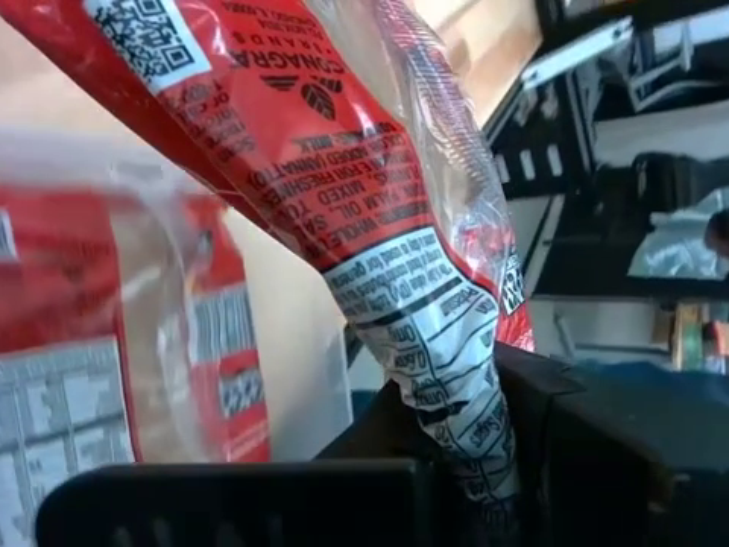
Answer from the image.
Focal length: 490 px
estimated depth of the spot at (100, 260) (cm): 21.1
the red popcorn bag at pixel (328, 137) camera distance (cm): 7.0
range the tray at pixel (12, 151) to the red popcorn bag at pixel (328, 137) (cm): 17.5
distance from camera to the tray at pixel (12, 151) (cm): 19.1
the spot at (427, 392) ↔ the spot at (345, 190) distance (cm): 3.0
